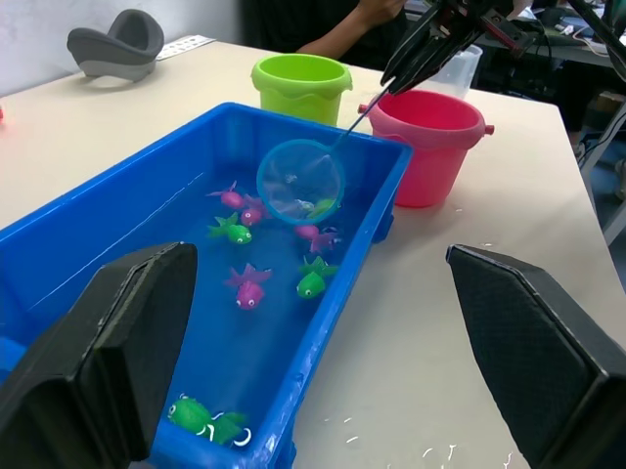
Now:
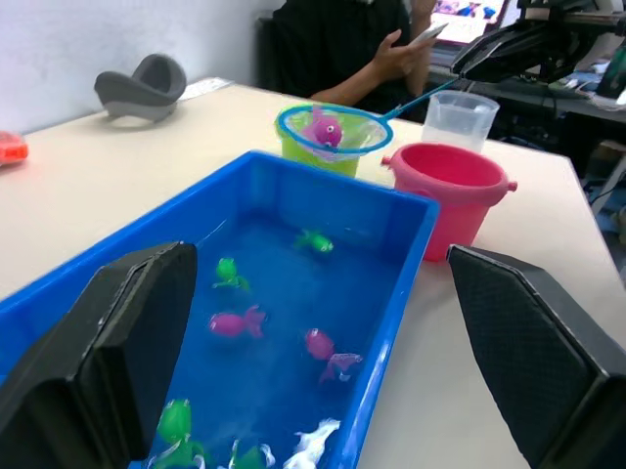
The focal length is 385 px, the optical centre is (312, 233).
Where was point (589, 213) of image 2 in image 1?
[573, 156]
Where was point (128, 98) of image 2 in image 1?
[104, 56]
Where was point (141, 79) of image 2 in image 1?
[117, 37]
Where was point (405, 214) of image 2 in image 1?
[379, 159]
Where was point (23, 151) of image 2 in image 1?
out of view
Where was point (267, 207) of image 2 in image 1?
[245, 159]
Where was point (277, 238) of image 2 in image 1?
[255, 190]
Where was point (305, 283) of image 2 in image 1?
[282, 231]
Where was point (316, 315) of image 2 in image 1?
[291, 258]
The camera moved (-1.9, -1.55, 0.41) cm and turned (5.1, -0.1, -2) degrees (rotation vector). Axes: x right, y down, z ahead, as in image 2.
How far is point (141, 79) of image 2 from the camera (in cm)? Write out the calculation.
Match in image 1: (117, 37)
Lens distortion: small
With the camera's turn undone = (117, 37) rotated by (-5.1, 0.1, 2) degrees = (132, 72)
Parallax in x = 132 - 141 = -9 px, too small to triangulate
Depth ~ 65.6 cm
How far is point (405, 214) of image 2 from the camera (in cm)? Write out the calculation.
Match in image 1: (379, 159)
Lens distortion: small
With the camera's turn undone = (379, 159) rotated by (-5.1, 0.1, 2) degrees = (381, 196)
Parallax in x = 381 - 405 = -24 px
Pixels from centre = 381 - 312 = 69 px
Depth = (focal length * move right - pixels from centre * move ahead) / parallax = (385 * (-1.9) - 69 * 0.41) / (-24) = (-731.5 - 28.29) / (-24) = -759.79 / (-24) = 31.7 cm
